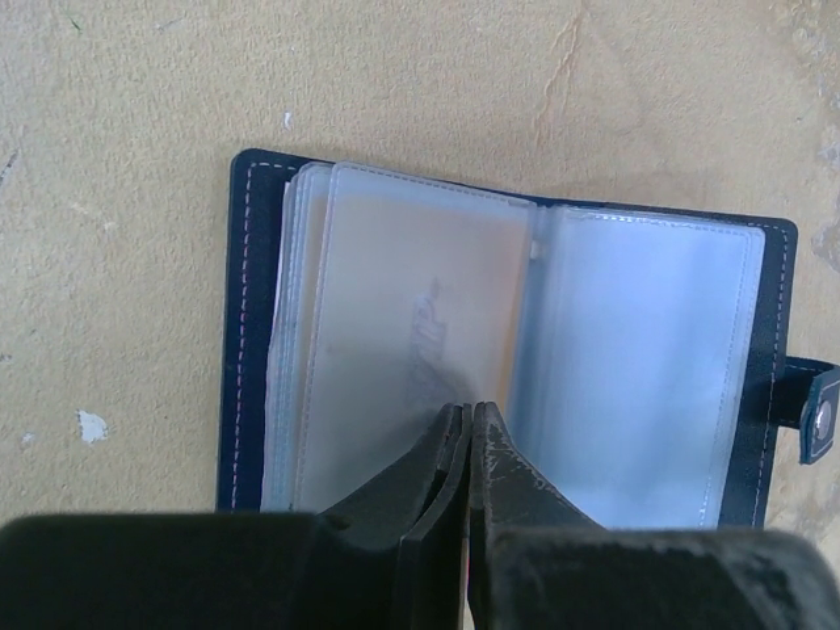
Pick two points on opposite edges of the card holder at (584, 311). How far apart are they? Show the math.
Physical size ~ 15.0 cm
Edge pixels: (227, 329), (785, 354)
Size in the image = sqrt((785 - 227)**2 + (354 - 329)**2) = 559 px
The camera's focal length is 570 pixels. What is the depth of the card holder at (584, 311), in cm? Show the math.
Depth = focal length * physical size / size in the image = 570 * 15.0 / 559 = 15.3 cm
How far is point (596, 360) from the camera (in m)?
0.159
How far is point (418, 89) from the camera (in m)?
0.148
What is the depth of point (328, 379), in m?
0.136
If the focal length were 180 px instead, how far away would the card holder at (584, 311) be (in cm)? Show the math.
Depth = focal length * physical size / size in the image = 180 * 15.0 / 559 = 4.8 cm
